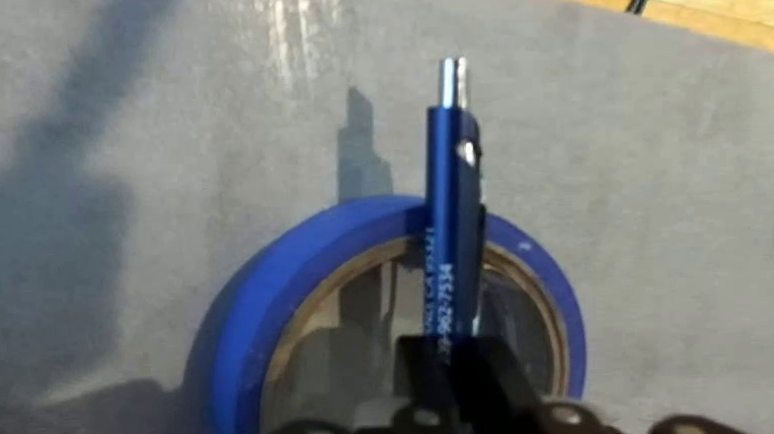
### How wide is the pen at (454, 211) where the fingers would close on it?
0.012 metres

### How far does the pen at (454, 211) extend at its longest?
0.062 metres

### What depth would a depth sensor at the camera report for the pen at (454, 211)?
0.158 metres

